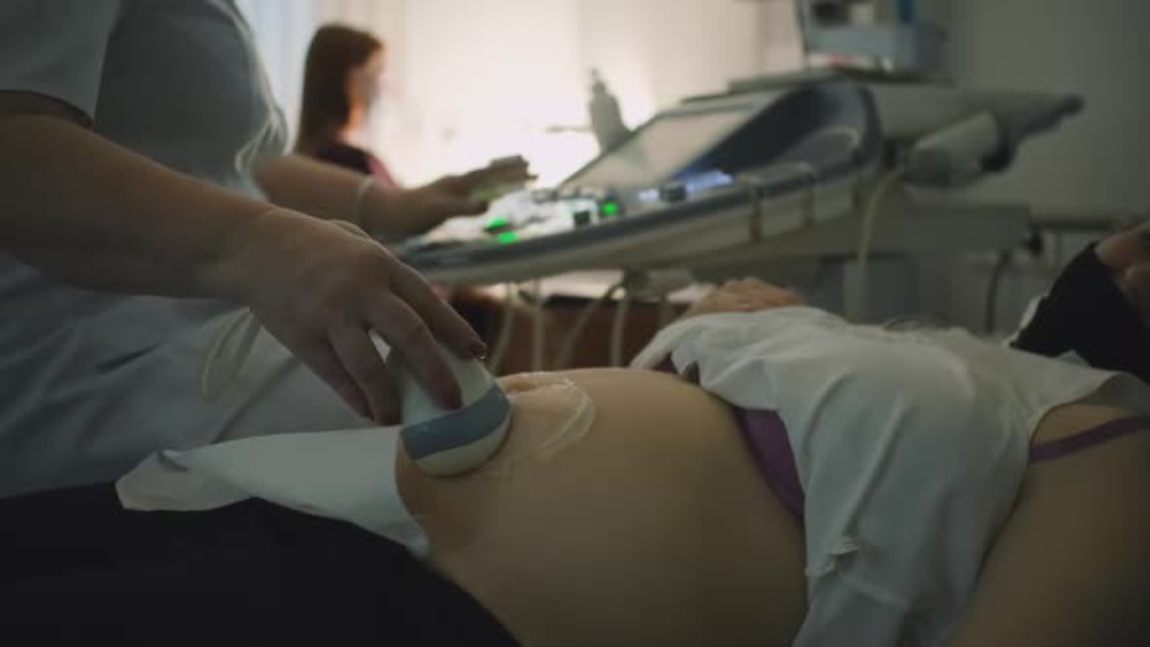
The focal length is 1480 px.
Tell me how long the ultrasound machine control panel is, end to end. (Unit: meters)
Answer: 0.57
